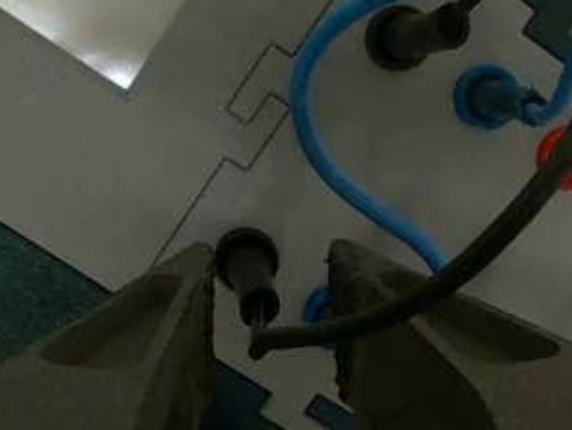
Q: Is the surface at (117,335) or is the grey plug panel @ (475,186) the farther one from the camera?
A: The grey plug panel @ (475,186)
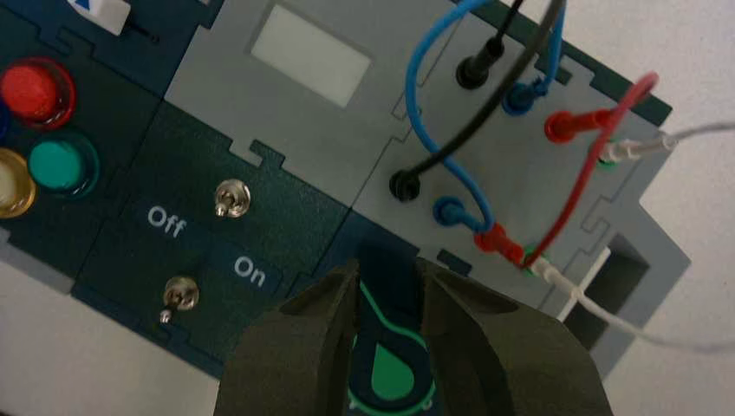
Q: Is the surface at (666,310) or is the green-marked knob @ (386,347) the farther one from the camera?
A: The surface at (666,310)
